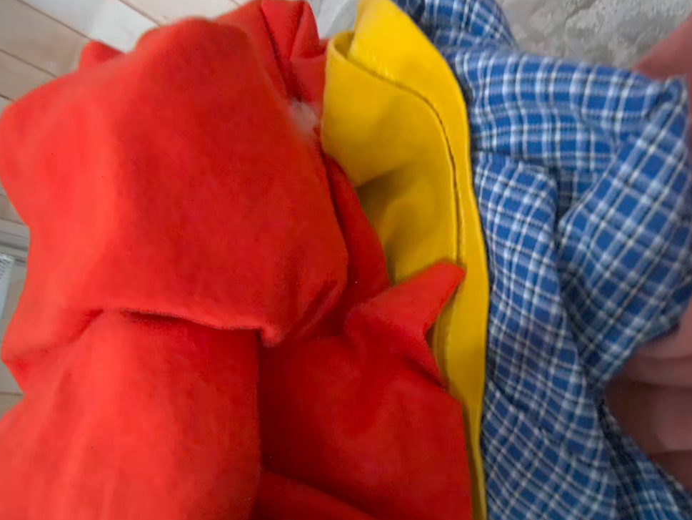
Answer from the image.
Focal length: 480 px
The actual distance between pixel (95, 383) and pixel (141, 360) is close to 13mm.
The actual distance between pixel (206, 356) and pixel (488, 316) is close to 74mm.
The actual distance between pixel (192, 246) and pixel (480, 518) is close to 108mm.
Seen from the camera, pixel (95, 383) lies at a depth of 125mm.
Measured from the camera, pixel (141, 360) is 122mm away.
